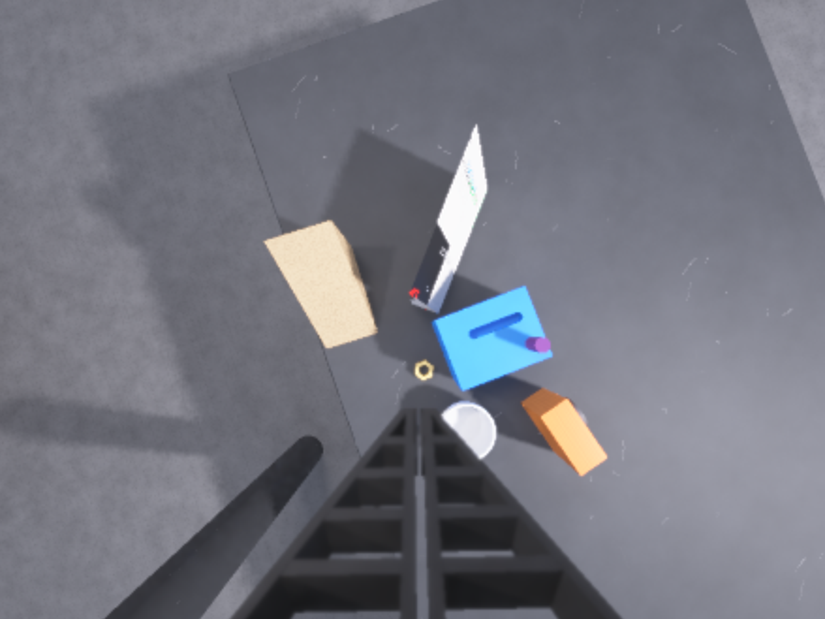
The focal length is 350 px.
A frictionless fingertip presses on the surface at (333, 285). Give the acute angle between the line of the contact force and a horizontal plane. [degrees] around 47°
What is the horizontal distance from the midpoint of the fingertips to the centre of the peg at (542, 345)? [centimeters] around 10.8 cm
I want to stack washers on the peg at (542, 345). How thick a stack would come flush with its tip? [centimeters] around 2.8 cm
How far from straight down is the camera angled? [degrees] around 3°
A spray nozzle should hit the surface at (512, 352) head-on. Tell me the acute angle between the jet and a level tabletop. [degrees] around 90°
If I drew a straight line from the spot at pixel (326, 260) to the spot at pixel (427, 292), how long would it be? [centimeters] around 10.2 cm
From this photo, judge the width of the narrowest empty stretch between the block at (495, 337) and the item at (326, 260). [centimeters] around 6.3 cm
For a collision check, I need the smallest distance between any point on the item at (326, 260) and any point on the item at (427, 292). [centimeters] around 4.7 cm
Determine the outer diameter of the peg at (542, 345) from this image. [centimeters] around 1.4 cm
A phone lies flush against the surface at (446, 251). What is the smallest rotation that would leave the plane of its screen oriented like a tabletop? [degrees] around 73°
